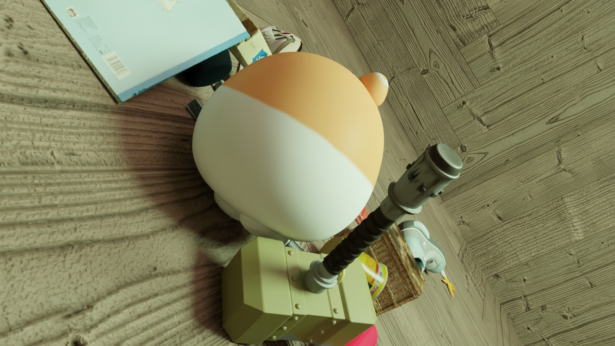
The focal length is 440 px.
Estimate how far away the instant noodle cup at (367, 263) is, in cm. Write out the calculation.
Endpoints: (327, 241), (383, 289)
Real size ≈ 14.0 cm
Size in pixels = √((383 − 327)² + (289 − 241)²) = 74 px
Distance = focal length × real size ÷ size in pixels = 440 × 14.0 ÷ 74 = 83.2 cm
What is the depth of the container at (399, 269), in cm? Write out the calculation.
Endpoints: (376, 240), (405, 303)
Real size ≈ 15.3 cm
Size in pixels = √((405 − 376)² + (303 − 240)²) = 69 px
Distance = focal length × real size ÷ size in pixels = 440 × 15.3 ÷ 69 = 97.6 cm
